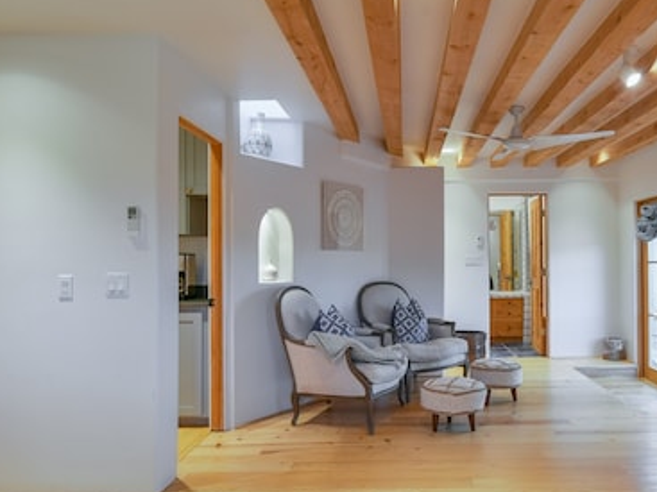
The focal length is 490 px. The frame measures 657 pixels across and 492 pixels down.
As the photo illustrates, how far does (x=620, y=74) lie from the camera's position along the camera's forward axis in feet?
10.7

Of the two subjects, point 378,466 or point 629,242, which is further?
point 629,242

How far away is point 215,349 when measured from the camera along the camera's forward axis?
12.0ft

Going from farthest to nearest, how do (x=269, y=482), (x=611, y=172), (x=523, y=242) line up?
(x=523, y=242) > (x=611, y=172) > (x=269, y=482)

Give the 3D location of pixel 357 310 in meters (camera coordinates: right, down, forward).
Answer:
(0.31, 0.66, 4.92)

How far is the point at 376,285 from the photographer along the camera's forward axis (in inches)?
197

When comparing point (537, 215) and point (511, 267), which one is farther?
point (511, 267)

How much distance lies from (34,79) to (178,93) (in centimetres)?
69

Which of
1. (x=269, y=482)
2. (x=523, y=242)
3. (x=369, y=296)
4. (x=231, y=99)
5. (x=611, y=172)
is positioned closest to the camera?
(x=269, y=482)

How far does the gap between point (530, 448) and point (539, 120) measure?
2788mm

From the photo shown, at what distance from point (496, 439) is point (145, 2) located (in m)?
3.25

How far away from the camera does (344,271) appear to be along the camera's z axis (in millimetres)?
4863

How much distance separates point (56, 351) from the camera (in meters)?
2.72

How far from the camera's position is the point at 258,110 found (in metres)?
4.47

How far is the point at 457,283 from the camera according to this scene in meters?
6.23

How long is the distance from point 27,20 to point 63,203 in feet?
2.92

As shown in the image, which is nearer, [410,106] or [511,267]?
[410,106]

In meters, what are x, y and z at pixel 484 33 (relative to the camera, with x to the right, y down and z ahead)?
(0.94, -1.26, 2.95)

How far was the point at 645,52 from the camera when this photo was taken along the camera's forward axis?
306 centimetres

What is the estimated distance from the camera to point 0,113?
2.80 m

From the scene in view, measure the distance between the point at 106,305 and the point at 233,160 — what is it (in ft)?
4.93

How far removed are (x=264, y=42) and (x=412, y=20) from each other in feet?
2.75

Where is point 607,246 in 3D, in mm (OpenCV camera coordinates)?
(3583, 2, 5984)
